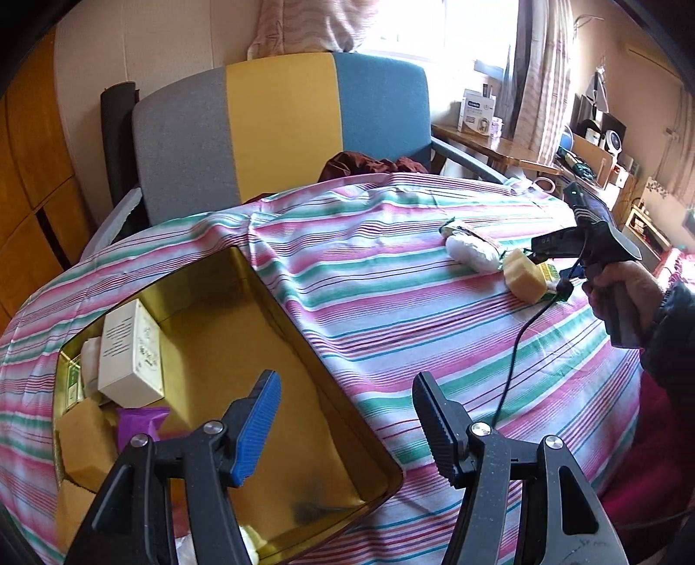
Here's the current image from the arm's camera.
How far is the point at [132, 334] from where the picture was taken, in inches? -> 7.5 in
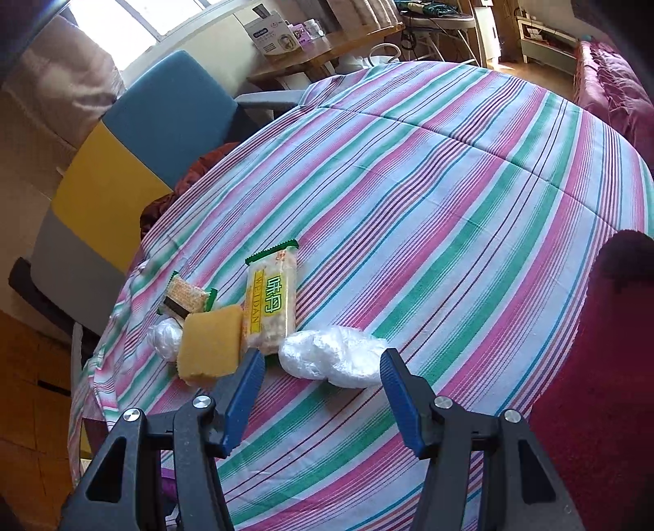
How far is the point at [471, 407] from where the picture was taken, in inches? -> 4.7 in
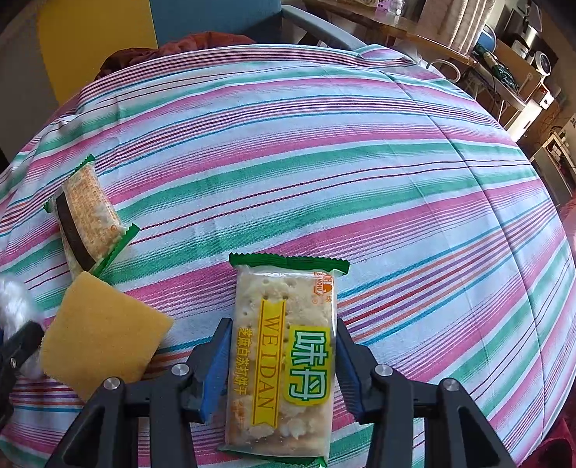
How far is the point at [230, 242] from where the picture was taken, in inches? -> 5.4 in
